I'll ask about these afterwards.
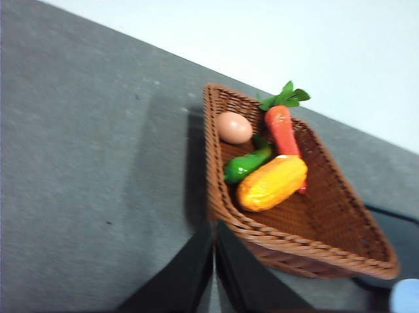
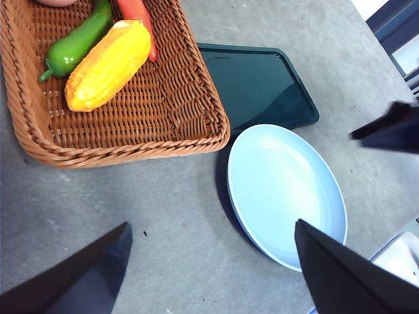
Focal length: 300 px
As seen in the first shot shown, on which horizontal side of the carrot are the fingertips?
Left.
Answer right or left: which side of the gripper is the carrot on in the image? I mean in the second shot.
Left.
